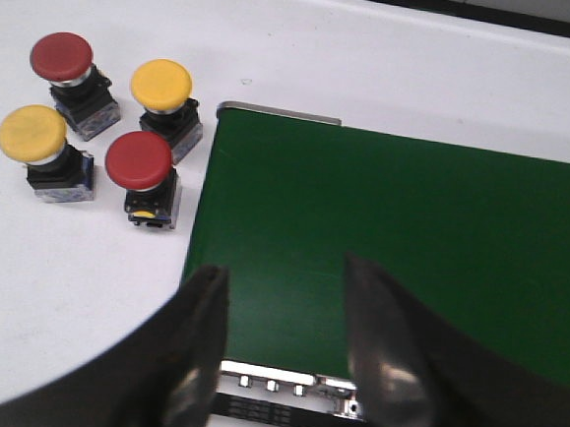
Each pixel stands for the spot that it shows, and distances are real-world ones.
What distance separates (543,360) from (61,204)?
0.32 meters

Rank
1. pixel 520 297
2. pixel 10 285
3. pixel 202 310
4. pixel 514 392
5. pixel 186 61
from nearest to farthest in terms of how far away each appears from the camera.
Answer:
pixel 514 392 → pixel 202 310 → pixel 520 297 → pixel 10 285 → pixel 186 61

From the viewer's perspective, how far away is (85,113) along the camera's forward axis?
34.4 centimetres

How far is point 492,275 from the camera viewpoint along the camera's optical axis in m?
0.28

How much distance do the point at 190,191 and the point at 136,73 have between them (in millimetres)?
93

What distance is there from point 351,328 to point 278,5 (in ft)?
1.27

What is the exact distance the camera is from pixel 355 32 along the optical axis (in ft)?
1.42

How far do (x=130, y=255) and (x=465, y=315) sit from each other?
21.7cm

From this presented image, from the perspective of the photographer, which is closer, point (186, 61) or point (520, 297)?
point (520, 297)

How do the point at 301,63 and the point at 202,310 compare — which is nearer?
the point at 202,310

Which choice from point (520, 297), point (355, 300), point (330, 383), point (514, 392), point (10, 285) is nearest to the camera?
point (514, 392)

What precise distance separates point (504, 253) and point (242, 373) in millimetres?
165

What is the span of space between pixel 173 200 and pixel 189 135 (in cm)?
5.6

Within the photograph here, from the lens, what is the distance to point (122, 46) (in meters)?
0.41

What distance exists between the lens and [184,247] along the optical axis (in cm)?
34.2

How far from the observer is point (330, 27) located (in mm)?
433

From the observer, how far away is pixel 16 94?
379mm

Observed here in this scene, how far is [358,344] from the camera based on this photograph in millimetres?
112

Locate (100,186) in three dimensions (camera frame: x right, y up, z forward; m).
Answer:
(-0.134, 0.020, 0.355)

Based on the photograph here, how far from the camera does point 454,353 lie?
74 millimetres

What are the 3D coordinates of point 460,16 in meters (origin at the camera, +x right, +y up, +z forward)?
(0.165, 0.186, 0.452)

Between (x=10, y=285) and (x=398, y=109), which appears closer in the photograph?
(x=10, y=285)

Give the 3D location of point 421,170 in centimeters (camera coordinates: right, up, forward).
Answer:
(8.6, 2.7, 30.5)
